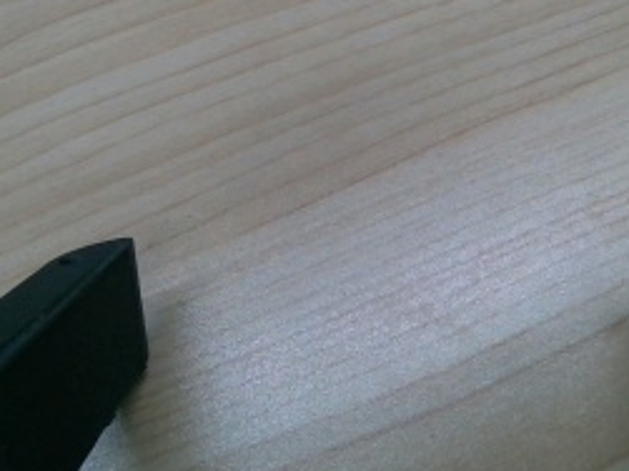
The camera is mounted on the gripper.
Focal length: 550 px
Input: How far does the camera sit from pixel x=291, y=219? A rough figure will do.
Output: 13 cm
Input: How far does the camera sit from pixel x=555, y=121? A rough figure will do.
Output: 14 cm
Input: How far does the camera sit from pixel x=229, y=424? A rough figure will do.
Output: 11 cm
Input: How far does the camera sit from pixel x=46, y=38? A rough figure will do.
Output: 16 cm
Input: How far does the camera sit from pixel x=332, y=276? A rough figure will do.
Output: 12 cm
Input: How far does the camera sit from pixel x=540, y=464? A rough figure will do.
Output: 10 cm
